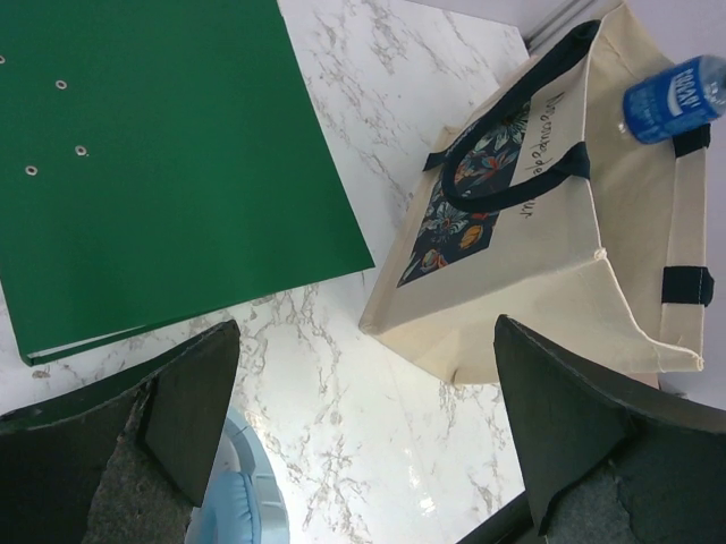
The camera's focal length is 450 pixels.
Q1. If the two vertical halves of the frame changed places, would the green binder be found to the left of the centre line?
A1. no

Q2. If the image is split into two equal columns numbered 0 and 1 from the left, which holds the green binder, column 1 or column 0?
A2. column 0

